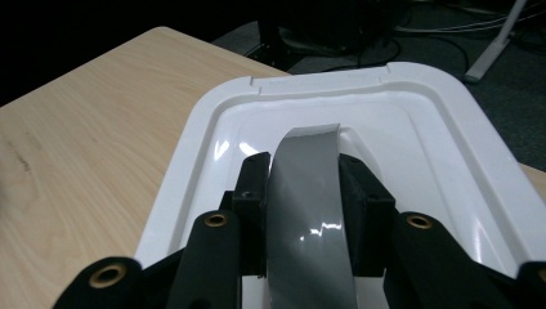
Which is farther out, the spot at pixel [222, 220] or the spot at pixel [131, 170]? spot at pixel [131, 170]
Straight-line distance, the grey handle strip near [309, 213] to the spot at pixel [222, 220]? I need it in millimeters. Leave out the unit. 25
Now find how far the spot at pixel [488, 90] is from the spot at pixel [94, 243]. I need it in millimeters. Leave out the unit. 1597
